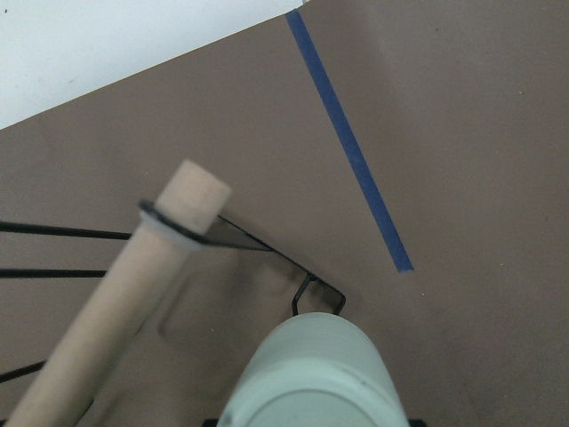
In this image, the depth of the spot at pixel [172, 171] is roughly twenty-eight centimetres.
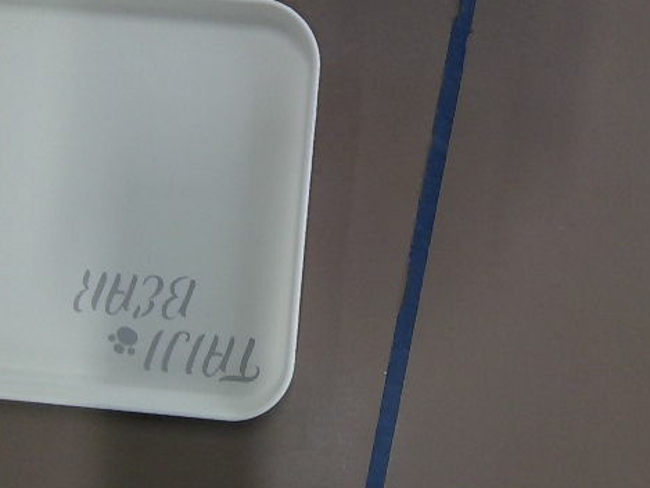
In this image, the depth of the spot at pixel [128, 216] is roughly thirty-five centimetres.
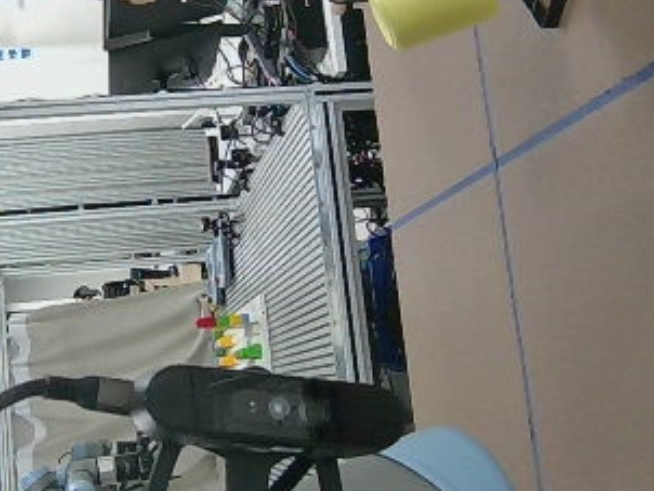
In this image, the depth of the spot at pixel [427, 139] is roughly one hundred twenty-two centimetres.
